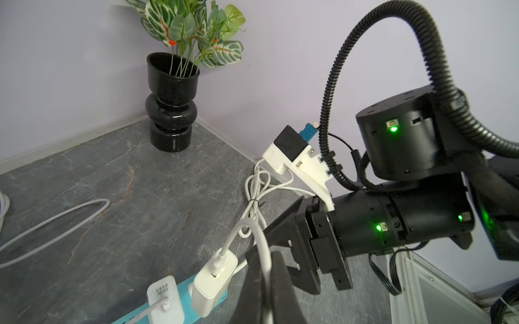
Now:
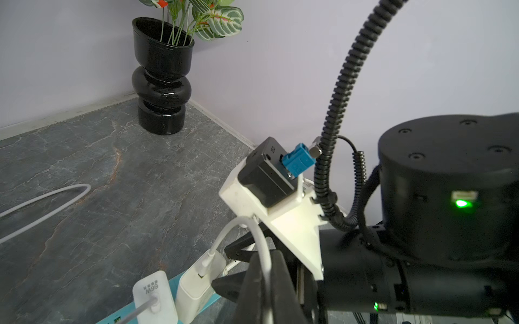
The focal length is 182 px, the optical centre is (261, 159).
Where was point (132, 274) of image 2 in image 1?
[144, 280]
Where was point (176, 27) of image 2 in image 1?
[184, 59]
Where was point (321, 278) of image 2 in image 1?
moved
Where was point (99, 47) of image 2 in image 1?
[117, 77]
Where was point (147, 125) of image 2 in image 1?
[157, 144]
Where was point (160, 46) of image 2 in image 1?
[170, 78]
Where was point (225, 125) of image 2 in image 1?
[228, 140]
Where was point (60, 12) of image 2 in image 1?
[86, 51]
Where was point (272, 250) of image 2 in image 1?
moved
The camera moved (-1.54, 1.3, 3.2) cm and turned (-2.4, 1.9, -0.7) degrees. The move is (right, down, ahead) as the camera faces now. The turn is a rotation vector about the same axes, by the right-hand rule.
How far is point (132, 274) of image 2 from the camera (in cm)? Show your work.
Same point in image 1: (144, 280)
Lens distortion: small, but non-square pixels can throw off triangulation
Estimated depth ≈ 23.7 cm
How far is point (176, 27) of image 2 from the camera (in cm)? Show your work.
Same point in image 1: (184, 59)
Lens distortion: small, but non-square pixels can throw off triangulation
Estimated depth ≈ 33.5 cm
